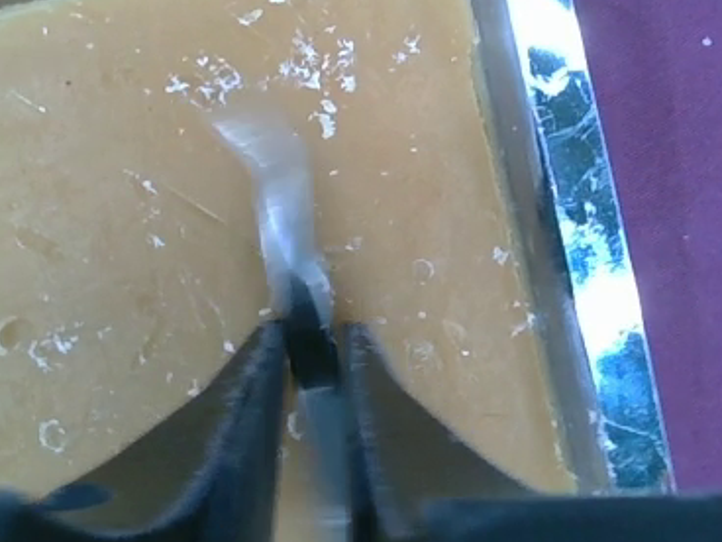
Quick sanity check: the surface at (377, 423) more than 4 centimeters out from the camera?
Yes.
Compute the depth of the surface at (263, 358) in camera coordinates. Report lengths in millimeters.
123 millimeters.
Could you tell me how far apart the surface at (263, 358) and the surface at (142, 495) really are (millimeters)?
50 millimeters.
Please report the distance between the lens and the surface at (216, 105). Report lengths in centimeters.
14.3 centimeters.
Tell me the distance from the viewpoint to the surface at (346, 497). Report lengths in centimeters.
16.4 centimeters.
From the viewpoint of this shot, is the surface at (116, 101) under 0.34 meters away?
Yes.
